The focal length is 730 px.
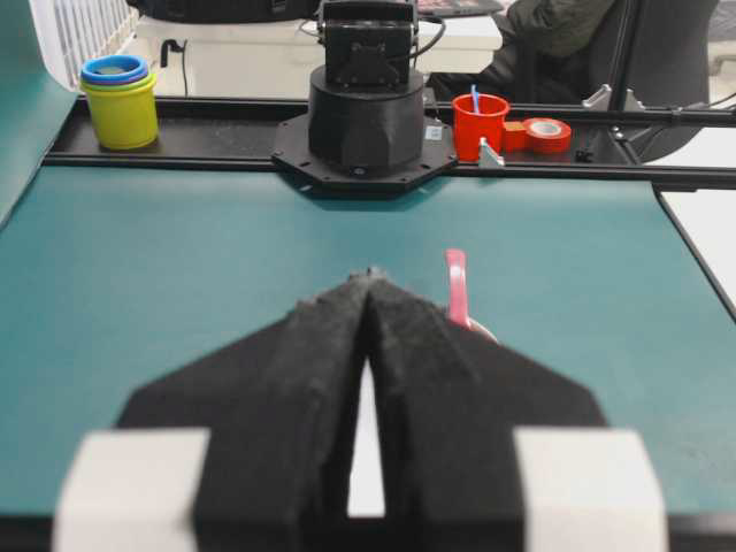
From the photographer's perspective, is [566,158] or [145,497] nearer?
[145,497]

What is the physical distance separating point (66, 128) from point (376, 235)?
0.424 m

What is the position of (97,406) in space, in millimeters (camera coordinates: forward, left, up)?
(515, 182, -95)

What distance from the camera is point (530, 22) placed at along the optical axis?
5.656 ft

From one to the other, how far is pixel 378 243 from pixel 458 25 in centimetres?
89.7

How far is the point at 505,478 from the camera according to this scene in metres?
0.059

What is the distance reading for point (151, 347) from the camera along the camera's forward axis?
1.864 feet

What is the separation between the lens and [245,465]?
0.202 ft

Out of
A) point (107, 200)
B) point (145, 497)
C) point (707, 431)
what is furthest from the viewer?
point (107, 200)

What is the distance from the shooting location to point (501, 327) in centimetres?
60.4

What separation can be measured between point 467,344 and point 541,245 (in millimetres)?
648

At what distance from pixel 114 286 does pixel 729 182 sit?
70.5cm

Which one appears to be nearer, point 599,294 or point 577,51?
point 599,294

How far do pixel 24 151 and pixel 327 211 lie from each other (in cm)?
32.7

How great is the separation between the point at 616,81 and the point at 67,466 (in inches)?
32.49

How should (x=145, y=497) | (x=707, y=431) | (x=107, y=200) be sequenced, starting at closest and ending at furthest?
(x=145, y=497), (x=707, y=431), (x=107, y=200)

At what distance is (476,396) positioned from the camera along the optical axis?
0.071 metres

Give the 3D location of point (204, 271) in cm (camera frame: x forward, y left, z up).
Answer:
(65.4, 13.5, -0.1)

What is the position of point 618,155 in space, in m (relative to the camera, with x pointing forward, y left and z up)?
(0.892, -0.321, 0.141)

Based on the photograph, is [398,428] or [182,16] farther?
[182,16]

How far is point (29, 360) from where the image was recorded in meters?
0.551

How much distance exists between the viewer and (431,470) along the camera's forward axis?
60 mm

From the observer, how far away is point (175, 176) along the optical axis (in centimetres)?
80.3
